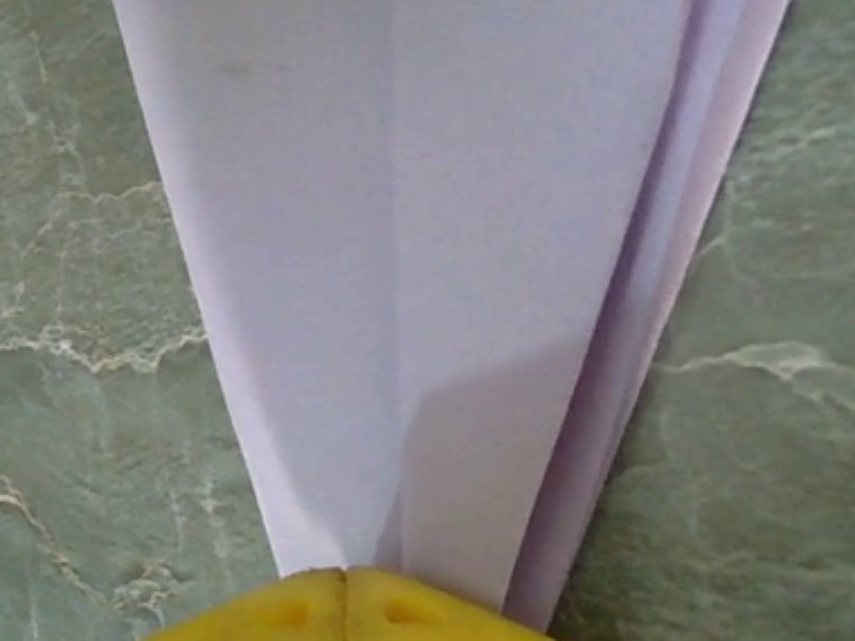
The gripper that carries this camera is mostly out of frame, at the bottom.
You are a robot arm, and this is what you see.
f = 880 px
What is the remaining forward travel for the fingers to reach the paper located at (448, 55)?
~0.8 in.

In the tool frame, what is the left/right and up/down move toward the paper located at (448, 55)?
0.4 in to the right / 2.1 in up.

